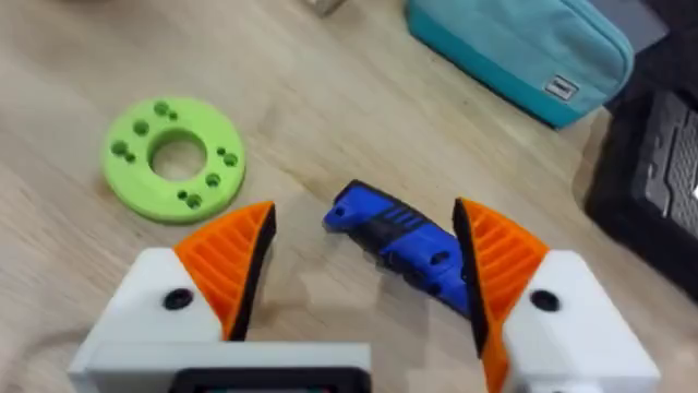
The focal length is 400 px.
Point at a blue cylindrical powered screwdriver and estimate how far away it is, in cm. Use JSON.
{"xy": [402, 242], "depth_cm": 29.1}
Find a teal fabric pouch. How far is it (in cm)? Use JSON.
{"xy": [524, 49], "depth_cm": 38.1}
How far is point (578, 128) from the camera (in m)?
0.454
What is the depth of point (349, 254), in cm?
31.6
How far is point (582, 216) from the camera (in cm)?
41.7
